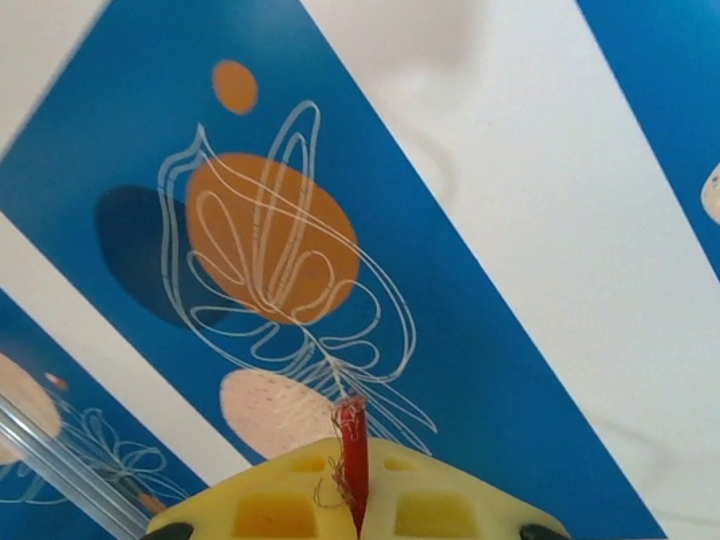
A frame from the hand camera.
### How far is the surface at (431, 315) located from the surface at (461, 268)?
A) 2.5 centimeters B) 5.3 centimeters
B

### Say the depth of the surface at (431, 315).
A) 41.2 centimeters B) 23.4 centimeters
A

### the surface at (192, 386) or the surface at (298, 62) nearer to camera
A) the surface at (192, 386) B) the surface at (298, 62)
B

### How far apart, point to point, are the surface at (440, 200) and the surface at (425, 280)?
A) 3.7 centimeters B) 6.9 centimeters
B

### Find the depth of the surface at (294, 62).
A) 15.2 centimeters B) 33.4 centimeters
B

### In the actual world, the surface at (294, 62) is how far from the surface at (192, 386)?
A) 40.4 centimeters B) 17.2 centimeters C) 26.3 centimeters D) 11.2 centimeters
A

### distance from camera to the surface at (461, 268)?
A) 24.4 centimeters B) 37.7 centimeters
B

